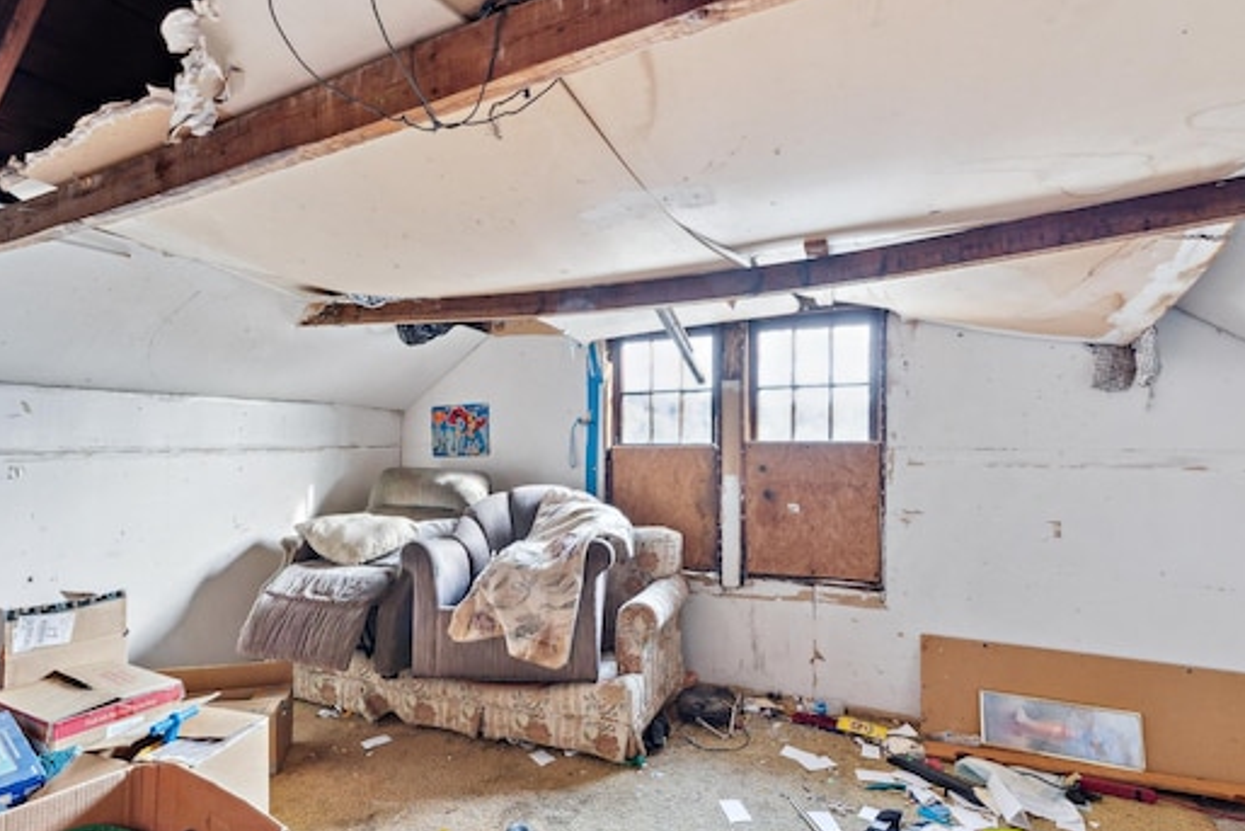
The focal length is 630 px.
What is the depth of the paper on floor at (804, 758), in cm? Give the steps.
Edge pixels: (779, 751), (835, 768)
Physical span ~ 24.5 cm
Span in the image = sqrt((835 - 779)**2 + (768 - 751)**2) = 59 px
Distance from the camera = focal length * physical span / span in the image = 630 * 24.5 / 59 = 261.6 cm
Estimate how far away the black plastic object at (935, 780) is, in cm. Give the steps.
Edge pixels: (888, 756), (985, 804)
Physical span ~ 42.2 cm
Span in the image = sqrt((985 - 888)**2 + (804 - 756)**2) = 108 px
Distance from the camera = focal length * physical span / span in the image = 630 * 42.2 / 108 = 246.2 cm
